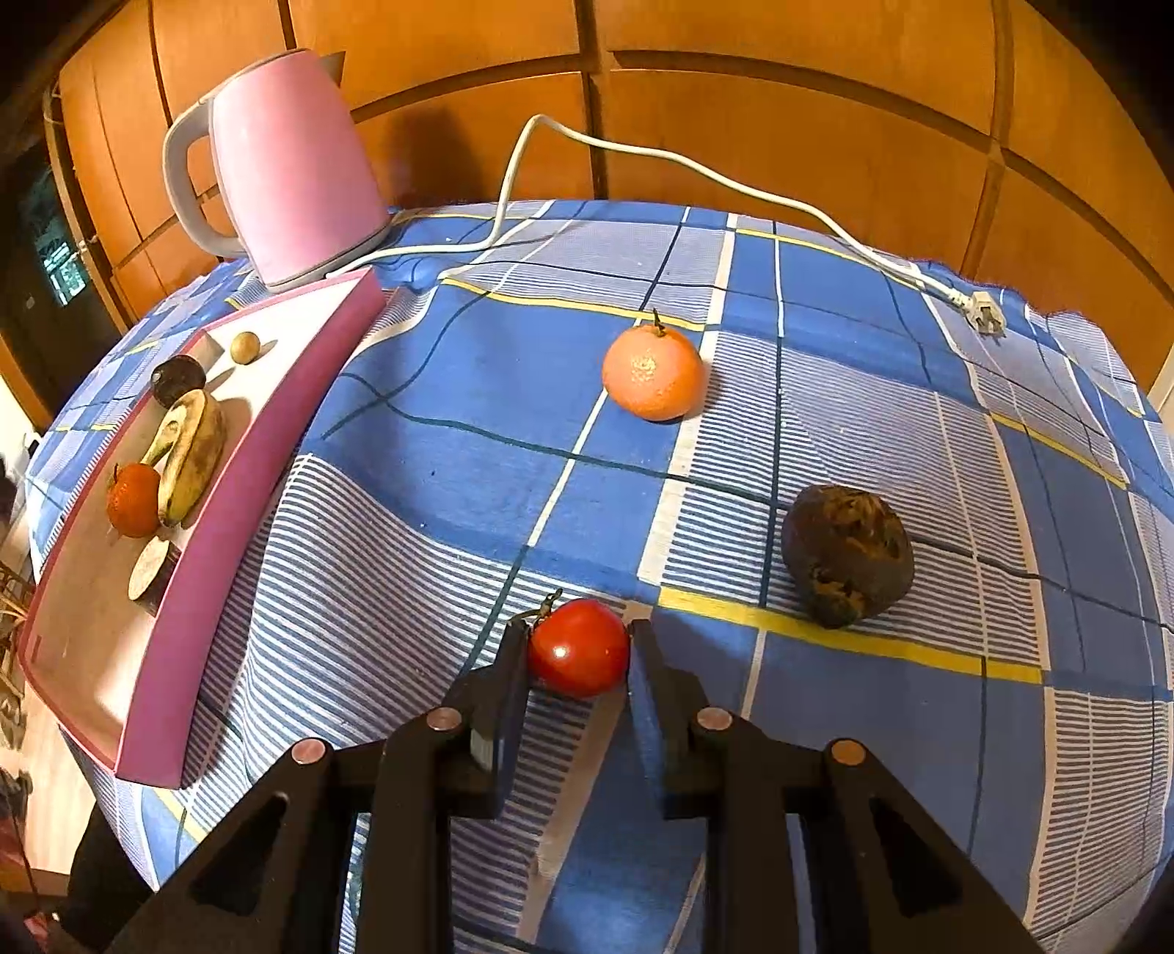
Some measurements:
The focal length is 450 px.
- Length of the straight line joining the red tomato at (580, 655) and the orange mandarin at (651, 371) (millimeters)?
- Roughly 107 millimeters
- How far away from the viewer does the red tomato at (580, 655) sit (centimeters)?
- Roughly 10.6 centimeters
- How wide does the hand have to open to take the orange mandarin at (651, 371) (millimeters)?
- Roughly 44 millimeters
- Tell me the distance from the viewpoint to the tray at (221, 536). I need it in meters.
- Roughly 0.131 meters
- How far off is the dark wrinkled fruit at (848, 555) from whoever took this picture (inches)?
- Roughly 4.4 inches
